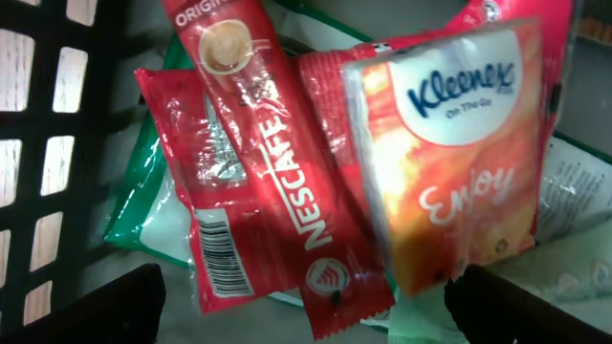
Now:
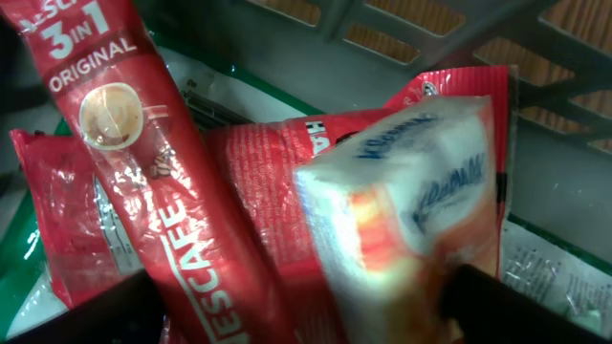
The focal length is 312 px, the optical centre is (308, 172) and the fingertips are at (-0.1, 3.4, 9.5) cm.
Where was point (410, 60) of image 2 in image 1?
out of view
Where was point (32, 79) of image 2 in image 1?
[143, 26]
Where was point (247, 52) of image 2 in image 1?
out of view
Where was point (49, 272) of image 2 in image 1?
[170, 181]
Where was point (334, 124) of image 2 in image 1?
[398, 43]
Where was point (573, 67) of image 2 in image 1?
out of view
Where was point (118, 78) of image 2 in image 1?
[233, 15]
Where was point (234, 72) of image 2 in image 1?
[303, 9]
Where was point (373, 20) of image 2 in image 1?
out of view
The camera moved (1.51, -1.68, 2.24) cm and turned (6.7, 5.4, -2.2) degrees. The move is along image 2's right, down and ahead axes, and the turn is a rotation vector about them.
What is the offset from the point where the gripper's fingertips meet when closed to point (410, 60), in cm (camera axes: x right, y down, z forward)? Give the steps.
In image 1: out of view, so can't triangulate
Depth ≈ 11.1 cm
Right of the camera = (x - centre x) × depth / focal length = (410 - 308) × 11.1 / 312 = 3.6 cm
Down from the camera = (y - centre y) × depth / focal length = (60 - 172) × 11.1 / 312 = -4.0 cm
From the fingertips = (right, down, depth) - fingertips = (3.6, -4.0, 11.1) - (-0.1, 3.4, 9.5) = (3.7, -7.4, 1.6) cm
Between the fingers? no
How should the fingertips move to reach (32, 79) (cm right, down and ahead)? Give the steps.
In image 1: (143, 26)
Lens distortion: small
Corrected for the turn = (143, 26) rotated by (-6.7, -5.4, 2.2) degrees = (118, 55)
Parallax in x = 118 - 32 = 86 px
Pixels from centre = 118 - 308 = -190 px
Depth = (focal length × move right - pixels from centre × move ahead) / parallax = (312 × 1.51 - (-190) × 2.24) / 86 = (471.12 - (-425.6)) / 86 = 896.72 / 86 = 10.4 cm
Right of the camera = (x - centre x) × depth / focal length = (32 - 308) × 10.4 / 312 = -9.2 cm
Down from the camera = (y - centre y) × depth / focal length = (79 - 172) × 10.4 / 312 = -3.1 cm
From the fingertips = (right, down, depth) - fingertips = (-9.2, -3.1, 10.4) - (-0.1, 3.4, 9.5) = (-9.1, -6.5, 0.9) cm
Between the fingers? no
